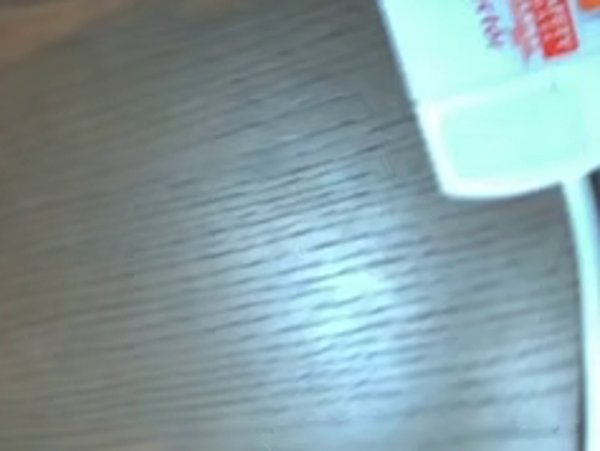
depth reading for the spot at pixel (x=44, y=277):
0.282 metres
the spot at pixel (x=456, y=72) camera range:
0.196 metres
range to the spot at pixel (x=36, y=31):
0.240 metres
